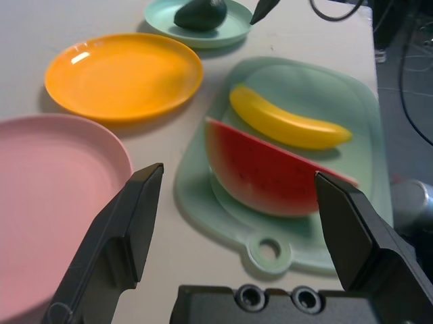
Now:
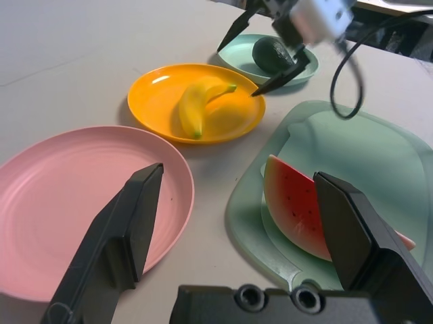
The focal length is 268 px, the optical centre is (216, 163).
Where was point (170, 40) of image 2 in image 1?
[90, 11]
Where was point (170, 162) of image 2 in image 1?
[105, 146]
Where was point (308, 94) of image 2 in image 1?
[247, 51]
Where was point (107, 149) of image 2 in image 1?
[30, 143]
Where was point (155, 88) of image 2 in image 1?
[77, 67]
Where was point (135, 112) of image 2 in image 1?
[56, 97]
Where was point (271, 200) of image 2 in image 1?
[217, 166]
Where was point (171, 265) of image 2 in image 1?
hidden
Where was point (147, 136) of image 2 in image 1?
[73, 120]
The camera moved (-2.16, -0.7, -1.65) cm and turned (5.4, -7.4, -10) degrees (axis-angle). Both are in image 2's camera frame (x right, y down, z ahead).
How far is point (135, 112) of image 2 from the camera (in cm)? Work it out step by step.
Match in image 1: (56, 97)
Lens distortion: small
With the camera's turn undone = (56, 97) rotated by (-5.4, 7.4, 10) degrees = (113, 105)
Parallax in x = 113 - 135 = -22 px
Pixels from centre = 113 - 216 = -103 px
Depth = (focal length · move right - pixels from centre · move ahead) / parallax = (268 · (-2.16) - (-103) · (-1.65)) / (-22) = (-578.88 - 169.95) / (-22) = -748.83 / (-22) = 34.0 cm
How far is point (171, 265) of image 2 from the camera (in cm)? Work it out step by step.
Match in image 1: hidden, so can't triangulate
Depth by eye ≈ 21.9 cm
